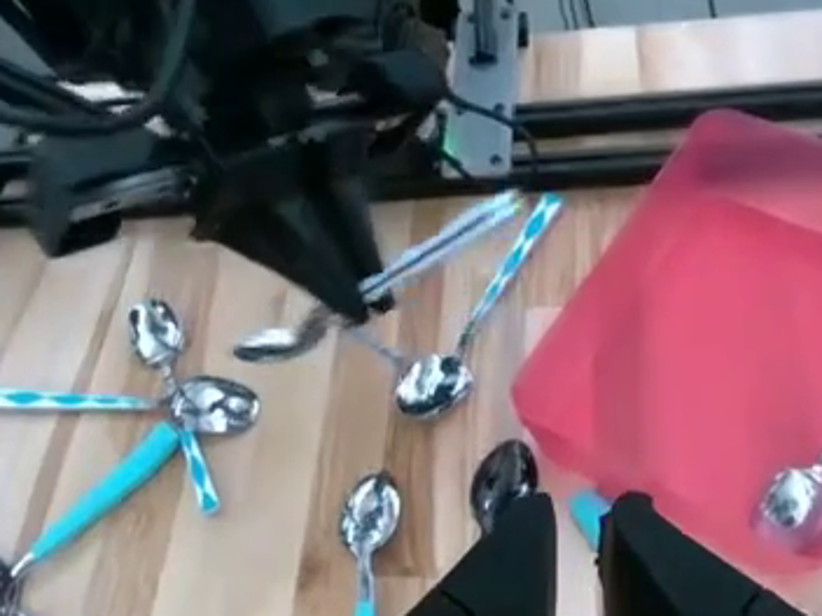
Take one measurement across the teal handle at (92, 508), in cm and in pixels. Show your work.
Physical span ≈ 11.5 cm
Endpoints: (36, 561), (176, 430)
Span in pixels = √((176 − 36)² + (561 − 430)²) = 192 px
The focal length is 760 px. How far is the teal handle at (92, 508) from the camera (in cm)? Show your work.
Depth = focal length × physical span ÷ span in pixels = 760 × 11.5 ÷ 192 = 45.5 cm
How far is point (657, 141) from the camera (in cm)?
56.4
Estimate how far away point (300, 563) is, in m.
0.45
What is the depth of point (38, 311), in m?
0.57
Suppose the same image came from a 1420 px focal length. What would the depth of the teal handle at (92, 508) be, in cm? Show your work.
Depth = focal length × physical span ÷ span in pixels = 1420 × 11.5 ÷ 192 = 85.1 cm
